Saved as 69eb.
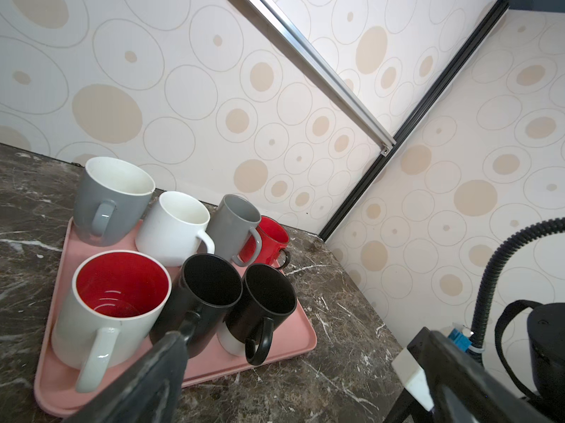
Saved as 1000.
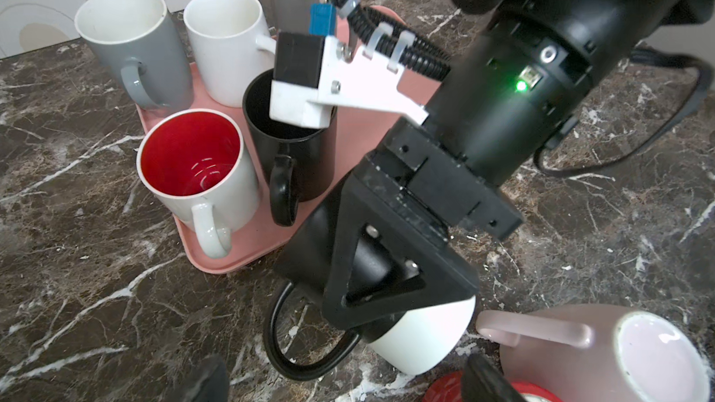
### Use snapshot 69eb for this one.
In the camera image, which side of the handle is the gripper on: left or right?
right

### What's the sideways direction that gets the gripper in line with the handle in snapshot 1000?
right

